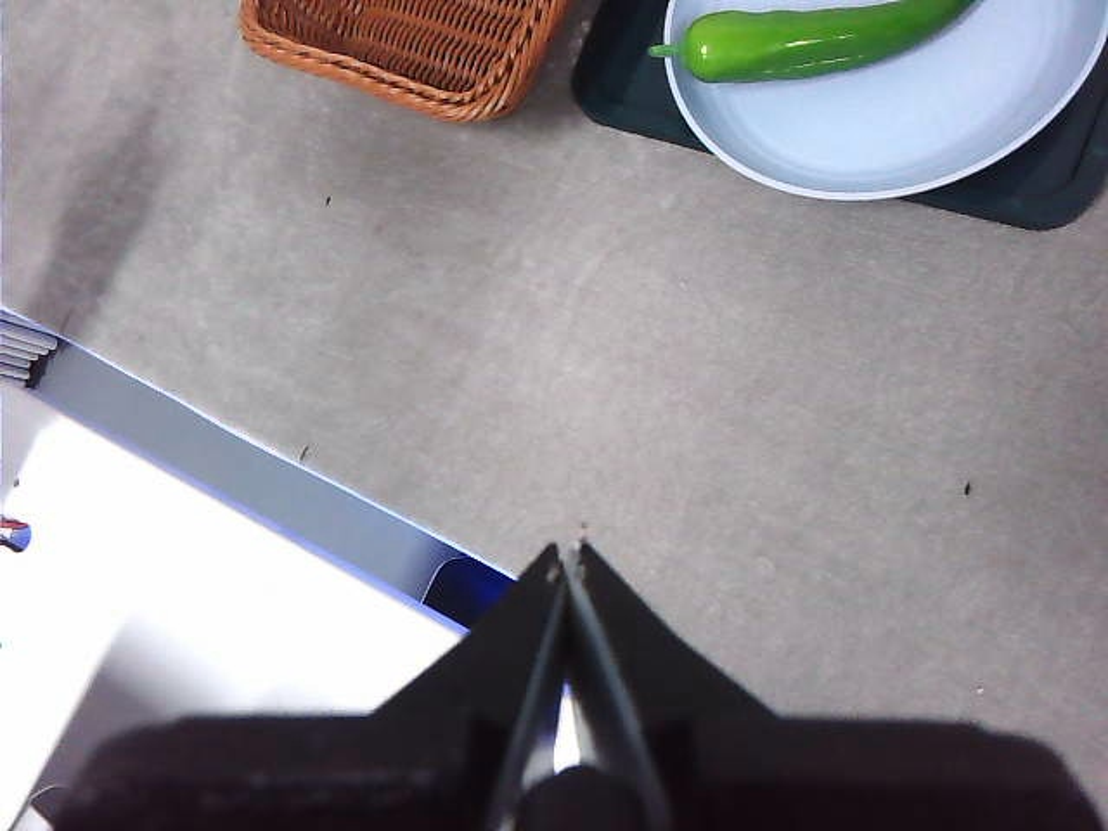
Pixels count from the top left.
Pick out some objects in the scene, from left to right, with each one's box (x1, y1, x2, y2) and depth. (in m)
1. brown wicker basket: [241, 0, 568, 121]; 0.468 m
2. black tray: [573, 0, 1108, 230]; 0.355 m
3. green chili pepper: [649, 0, 975, 81]; 0.374 m
4. white plate: [665, 0, 1108, 201]; 0.373 m

